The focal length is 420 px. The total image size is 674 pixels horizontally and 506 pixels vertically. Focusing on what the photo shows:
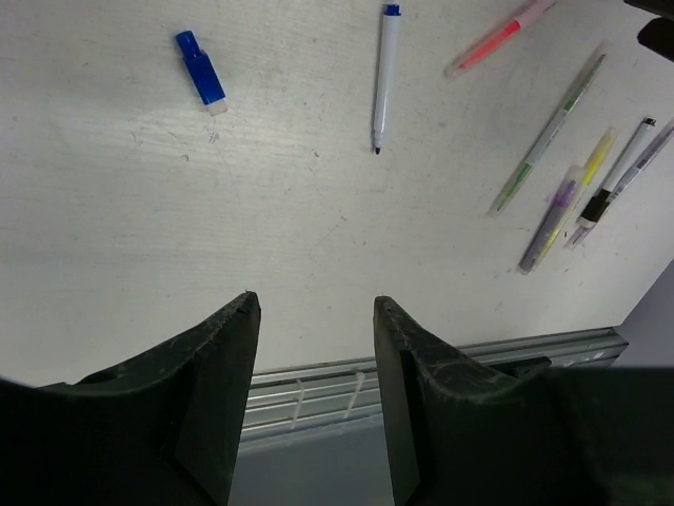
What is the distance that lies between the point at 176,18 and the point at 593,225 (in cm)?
42.5

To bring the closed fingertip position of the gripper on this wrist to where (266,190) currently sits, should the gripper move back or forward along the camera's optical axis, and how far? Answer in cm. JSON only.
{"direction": "forward", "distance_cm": 12.0}

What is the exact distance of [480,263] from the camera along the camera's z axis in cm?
40.6

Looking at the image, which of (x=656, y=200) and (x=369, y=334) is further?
(x=656, y=200)

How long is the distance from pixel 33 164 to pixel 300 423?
34.9 centimetres

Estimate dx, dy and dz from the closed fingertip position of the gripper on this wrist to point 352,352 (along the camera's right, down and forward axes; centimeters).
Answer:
(2.8, 7.7, 25.7)

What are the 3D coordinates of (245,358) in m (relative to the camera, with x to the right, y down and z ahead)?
(-0.027, 0.033, 0.132)

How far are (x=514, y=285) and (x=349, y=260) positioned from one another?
224 mm

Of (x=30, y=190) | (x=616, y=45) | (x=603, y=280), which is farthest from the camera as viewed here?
(x=603, y=280)

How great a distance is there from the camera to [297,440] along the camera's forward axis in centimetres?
46.1

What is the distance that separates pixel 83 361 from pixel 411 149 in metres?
0.277

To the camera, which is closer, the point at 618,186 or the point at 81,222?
the point at 81,222

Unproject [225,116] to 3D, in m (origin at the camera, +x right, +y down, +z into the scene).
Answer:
(-0.058, -0.079, 0.233)

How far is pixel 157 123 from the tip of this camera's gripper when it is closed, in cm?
14.3

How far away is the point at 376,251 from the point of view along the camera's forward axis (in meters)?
0.340

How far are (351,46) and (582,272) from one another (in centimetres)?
41.7

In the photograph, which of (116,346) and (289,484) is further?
(289,484)

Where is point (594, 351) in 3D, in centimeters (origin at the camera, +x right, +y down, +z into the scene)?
(42.9, 15.2, 66.1)

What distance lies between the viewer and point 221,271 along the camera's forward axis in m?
0.292

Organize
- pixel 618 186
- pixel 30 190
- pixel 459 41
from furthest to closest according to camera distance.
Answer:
pixel 618 186 > pixel 459 41 > pixel 30 190

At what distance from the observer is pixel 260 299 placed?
1.055 ft

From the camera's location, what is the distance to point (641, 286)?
0.591 metres

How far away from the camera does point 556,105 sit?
12.89 inches

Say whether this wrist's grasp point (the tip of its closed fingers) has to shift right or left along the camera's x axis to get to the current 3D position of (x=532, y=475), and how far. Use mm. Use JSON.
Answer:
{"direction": "right", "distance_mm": 25}

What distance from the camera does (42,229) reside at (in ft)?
0.750

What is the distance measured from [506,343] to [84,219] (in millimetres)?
483

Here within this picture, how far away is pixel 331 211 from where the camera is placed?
300mm
